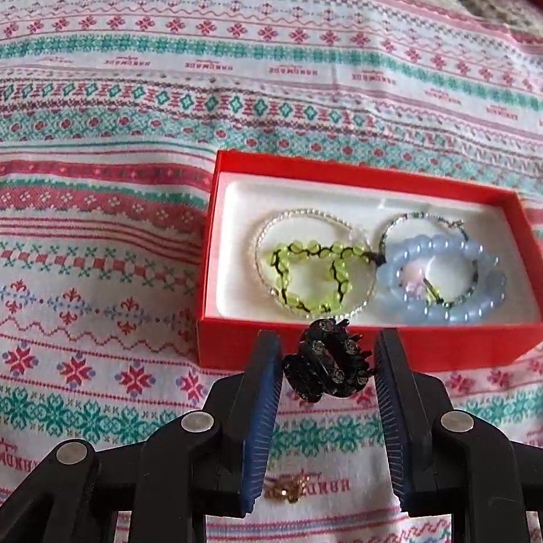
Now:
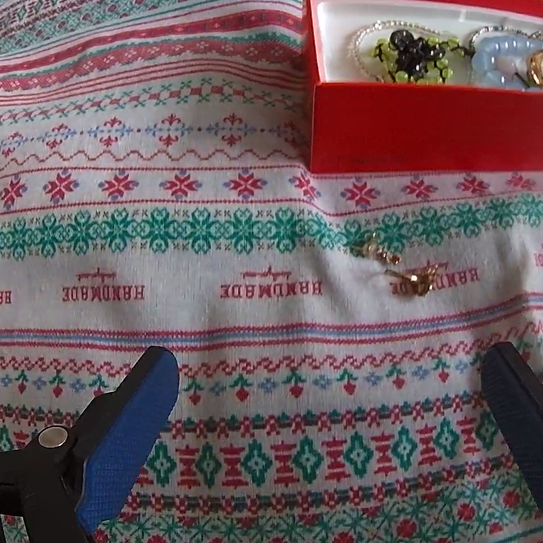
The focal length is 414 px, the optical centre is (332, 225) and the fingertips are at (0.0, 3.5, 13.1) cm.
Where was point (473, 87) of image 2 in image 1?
[367, 318]
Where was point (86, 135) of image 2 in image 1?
out of view
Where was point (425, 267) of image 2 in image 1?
[299, 474]
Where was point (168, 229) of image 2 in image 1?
[62, 417]
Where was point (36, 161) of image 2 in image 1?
out of view
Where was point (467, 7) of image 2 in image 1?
[389, 193]
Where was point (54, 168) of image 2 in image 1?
out of view
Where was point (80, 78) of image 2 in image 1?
out of view
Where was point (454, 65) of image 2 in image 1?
[356, 274]
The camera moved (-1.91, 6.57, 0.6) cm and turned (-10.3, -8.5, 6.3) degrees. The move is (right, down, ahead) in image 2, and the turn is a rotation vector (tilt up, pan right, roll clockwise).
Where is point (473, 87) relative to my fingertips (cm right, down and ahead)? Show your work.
In image 1: (367, 318)
Lens distortion: too large to triangulate
Estimated depth ≈ 15.3 cm
Right of the camera ≈ 5.7 cm
Down from the camera ≈ -5.6 cm
Offset = (right, down, depth) - fingertips = (5.7, -5.6, 15.3) - (0.0, 3.5, 13.1) = (5.7, -9.1, 2.2) cm
Between the fingers? no
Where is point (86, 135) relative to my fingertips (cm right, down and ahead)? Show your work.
In image 1: out of view, so can't triangulate
Estimated depth ≈ 17.7 cm
Right of the camera ≈ -12.3 cm
Down from the camera ≈ -4.5 cm
Offset = (right, down, depth) - fingertips = (-12.3, -4.5, 17.7) - (0.0, 3.5, 13.1) = (-12.3, -8.0, 4.6) cm
Between the fingers? no
